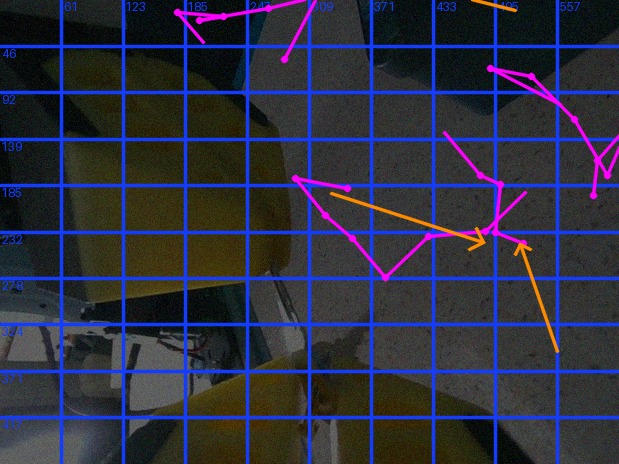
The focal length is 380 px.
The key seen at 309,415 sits 2.0 cm from the gripper's fingertips.
